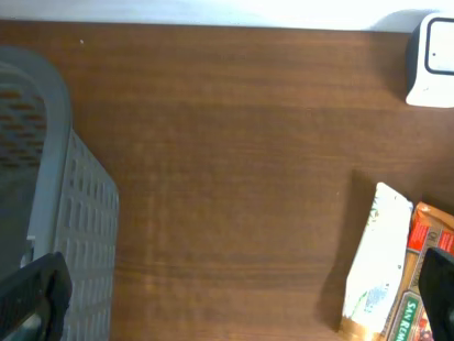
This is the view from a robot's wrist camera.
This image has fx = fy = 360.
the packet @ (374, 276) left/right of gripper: right
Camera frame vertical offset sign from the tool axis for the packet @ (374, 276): down
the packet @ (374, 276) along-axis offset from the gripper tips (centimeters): 27
